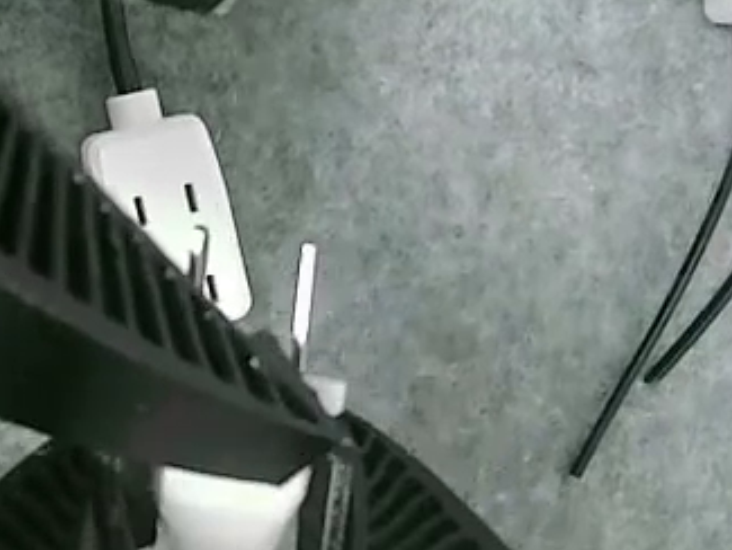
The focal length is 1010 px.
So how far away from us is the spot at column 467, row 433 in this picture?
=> 287 millimetres.
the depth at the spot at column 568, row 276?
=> 288 millimetres.
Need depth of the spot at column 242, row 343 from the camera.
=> 98 millimetres.
